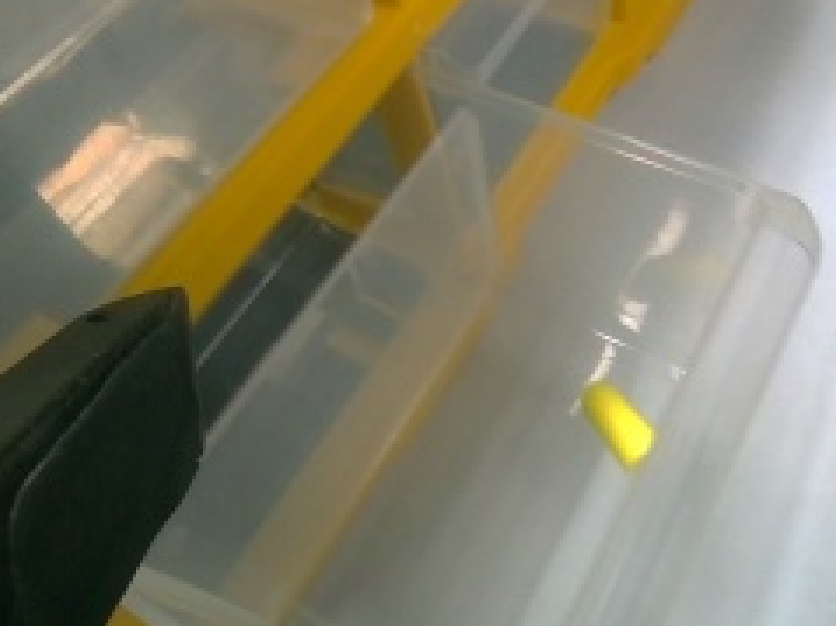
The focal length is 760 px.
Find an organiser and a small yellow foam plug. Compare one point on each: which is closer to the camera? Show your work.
Organiser: at (418, 540), depth: about 21.4 cm
Small yellow foam plug: at (617, 417), depth: about 19.1 cm
Compare the depths: 19.1 < 21.4
Answer: small yellow foam plug
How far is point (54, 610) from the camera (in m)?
0.062
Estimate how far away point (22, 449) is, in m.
0.060
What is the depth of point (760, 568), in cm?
20.0
